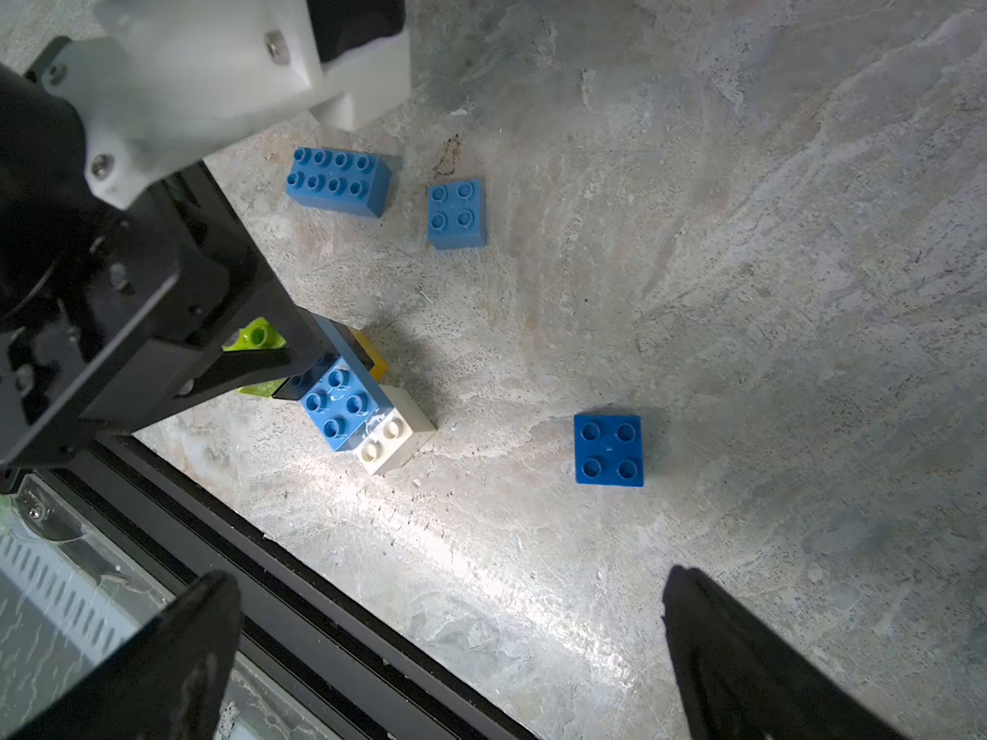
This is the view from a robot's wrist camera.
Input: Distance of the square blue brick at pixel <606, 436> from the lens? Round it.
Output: 22 cm.
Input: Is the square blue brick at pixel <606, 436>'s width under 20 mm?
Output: No.
